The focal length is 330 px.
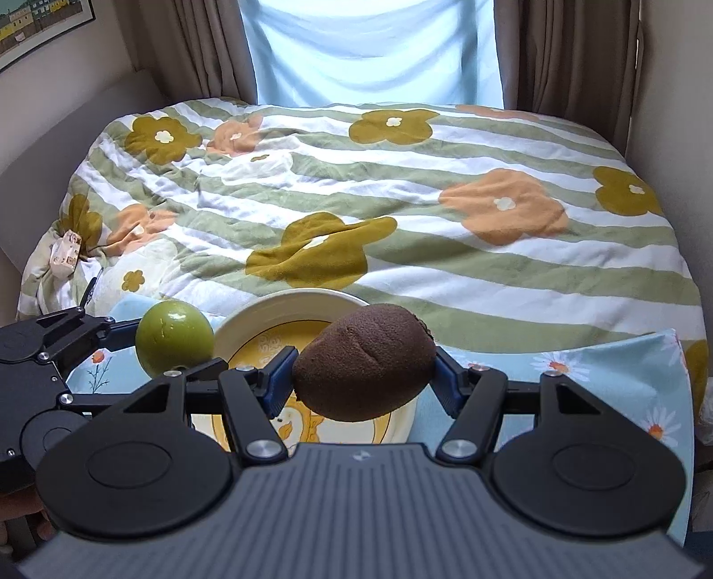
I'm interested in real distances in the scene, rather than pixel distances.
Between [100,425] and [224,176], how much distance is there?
1007mm

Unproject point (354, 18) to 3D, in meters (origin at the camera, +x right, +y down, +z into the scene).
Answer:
(-0.020, -1.066, 1.090)

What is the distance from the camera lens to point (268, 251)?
68.7 cm

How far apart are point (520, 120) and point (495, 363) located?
941 millimetres

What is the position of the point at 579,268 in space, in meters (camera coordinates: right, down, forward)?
(0.409, -0.010, 0.522)

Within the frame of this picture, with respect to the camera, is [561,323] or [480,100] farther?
[480,100]

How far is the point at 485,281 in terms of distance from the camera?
551 mm

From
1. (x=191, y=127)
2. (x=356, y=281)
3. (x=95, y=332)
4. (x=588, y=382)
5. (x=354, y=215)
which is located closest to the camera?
(x=95, y=332)

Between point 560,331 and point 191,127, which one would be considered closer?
point 560,331

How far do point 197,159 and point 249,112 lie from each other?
13.25 inches

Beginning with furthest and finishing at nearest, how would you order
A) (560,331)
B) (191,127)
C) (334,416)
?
(191,127) → (560,331) → (334,416)

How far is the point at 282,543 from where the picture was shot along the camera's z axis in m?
0.03

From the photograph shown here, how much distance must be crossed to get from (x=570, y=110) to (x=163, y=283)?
146.1 centimetres

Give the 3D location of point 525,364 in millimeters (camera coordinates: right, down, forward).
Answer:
(154, 84, 274)

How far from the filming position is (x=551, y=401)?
2.76 inches

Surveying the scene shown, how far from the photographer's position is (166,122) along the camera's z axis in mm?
1079

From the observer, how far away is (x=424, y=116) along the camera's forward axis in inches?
37.61

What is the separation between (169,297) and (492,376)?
708mm

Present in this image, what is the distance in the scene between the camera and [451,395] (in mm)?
98

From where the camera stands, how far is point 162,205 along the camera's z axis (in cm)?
90.2

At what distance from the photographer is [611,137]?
946mm

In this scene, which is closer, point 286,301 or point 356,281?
point 286,301

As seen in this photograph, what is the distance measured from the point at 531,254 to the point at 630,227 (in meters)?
0.28
